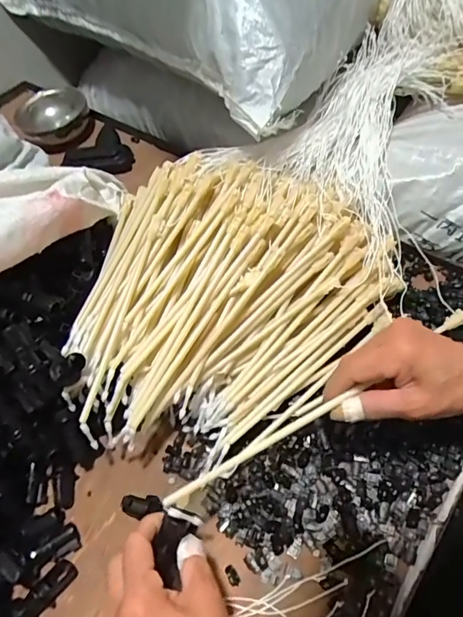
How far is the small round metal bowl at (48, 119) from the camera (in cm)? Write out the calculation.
Endpoints: (14, 120), (93, 120)
True size ≈ 12.5 cm
Apparent size = 93 − 14 = 79 px
Focal length ≈ 440 px
Distance = focal length × true size ÷ apparent size = 440 × 12.5 ÷ 79 = 69.6 cm
